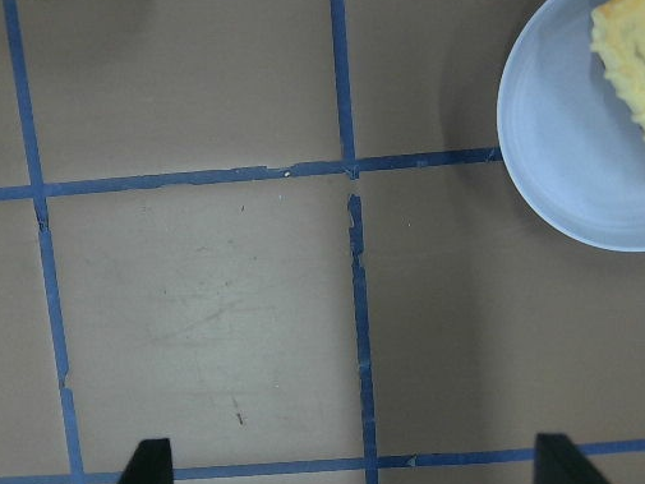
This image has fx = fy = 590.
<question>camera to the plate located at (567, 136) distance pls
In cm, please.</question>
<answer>Approximately 43.9 centimeters</answer>
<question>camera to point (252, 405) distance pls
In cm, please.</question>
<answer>Approximately 47.2 centimeters</answer>
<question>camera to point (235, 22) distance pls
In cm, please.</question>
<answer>Approximately 42.8 centimeters</answer>
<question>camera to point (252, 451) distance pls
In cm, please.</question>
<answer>Approximately 47.8 centimeters</answer>
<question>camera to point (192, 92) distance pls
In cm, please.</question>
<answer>Approximately 43.5 centimeters</answer>
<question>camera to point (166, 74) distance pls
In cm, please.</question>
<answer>Approximately 43.3 centimeters</answer>
